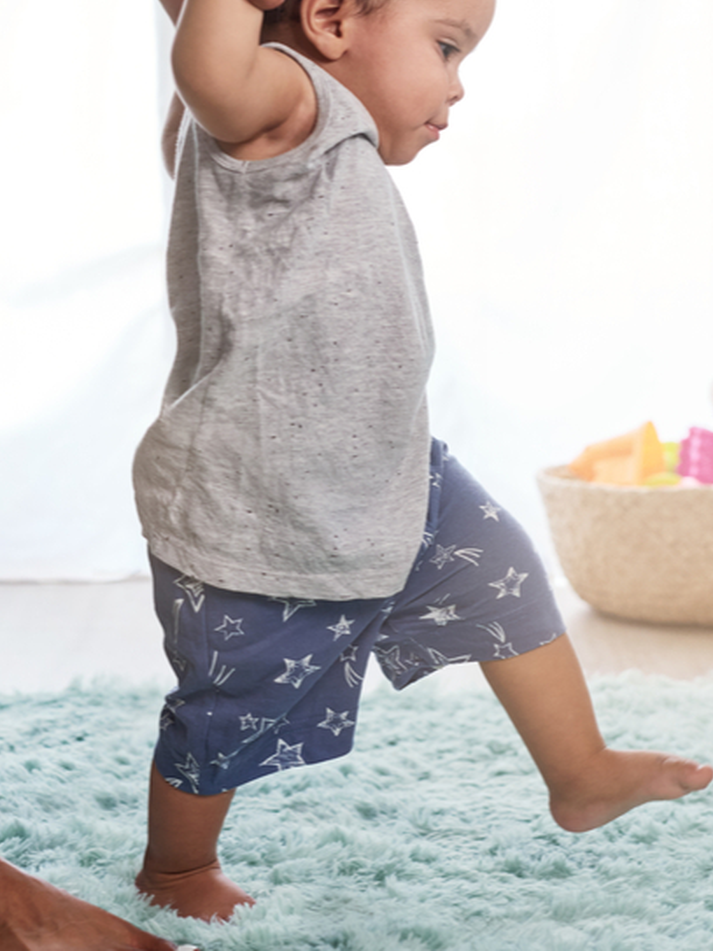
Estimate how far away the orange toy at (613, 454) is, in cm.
194.9
